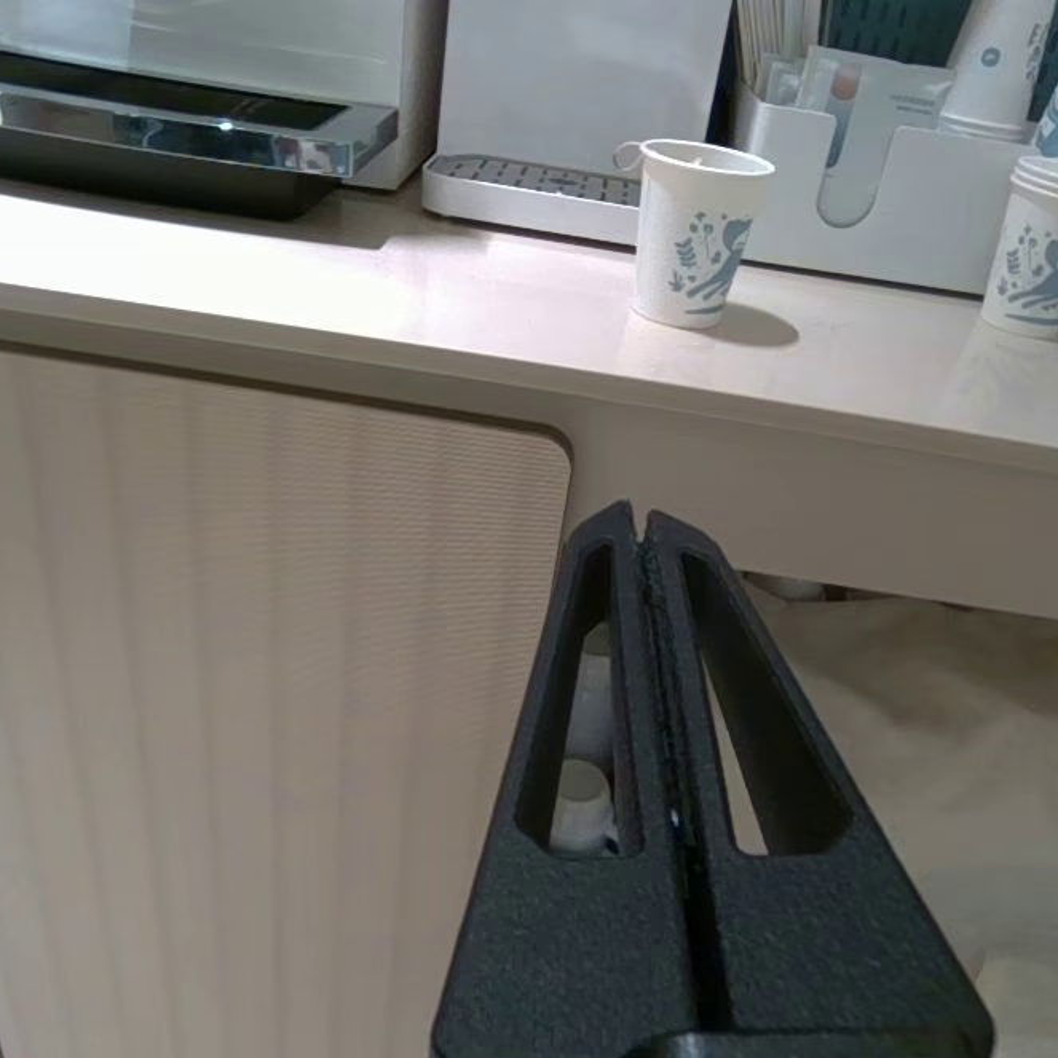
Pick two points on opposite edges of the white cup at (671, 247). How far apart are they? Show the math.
Physical size ≈ 10.5 cm
Edge pixels: (652, 318), (700, 143)
Size in the image = √((700 − 652)² + (318 − 143)²) = 181 px
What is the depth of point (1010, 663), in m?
0.842
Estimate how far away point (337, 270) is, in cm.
59.5
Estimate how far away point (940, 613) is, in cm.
87.0
